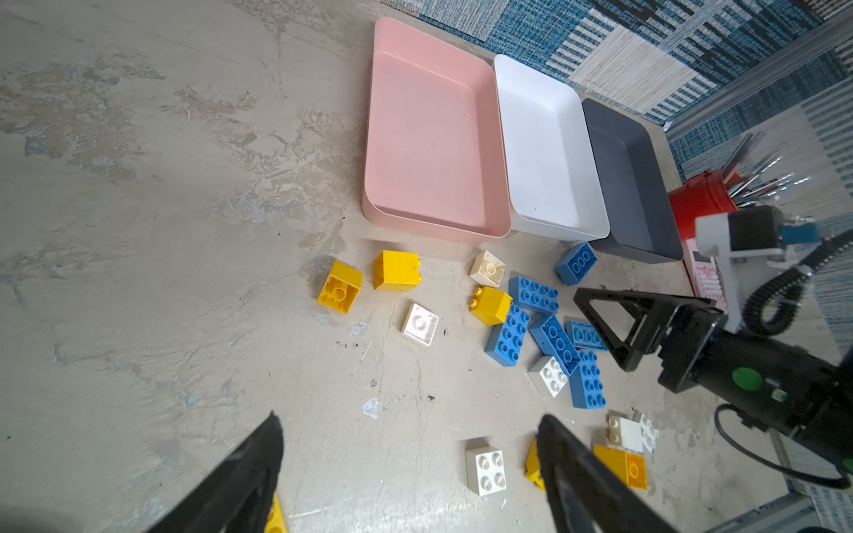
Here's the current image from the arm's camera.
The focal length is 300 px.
Q: how far is the hand from the white brick at the finger tips
A: 250 mm
